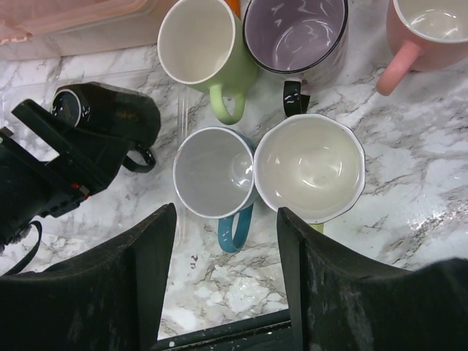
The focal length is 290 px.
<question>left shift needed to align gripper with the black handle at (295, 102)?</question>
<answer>no</answer>
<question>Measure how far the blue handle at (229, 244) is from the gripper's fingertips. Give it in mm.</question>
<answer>127 mm</answer>
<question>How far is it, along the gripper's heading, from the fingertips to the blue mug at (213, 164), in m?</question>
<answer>0.133 m</answer>
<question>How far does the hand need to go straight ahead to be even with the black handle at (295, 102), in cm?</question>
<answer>13.1 cm</answer>
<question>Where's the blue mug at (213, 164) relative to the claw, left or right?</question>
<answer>left</answer>
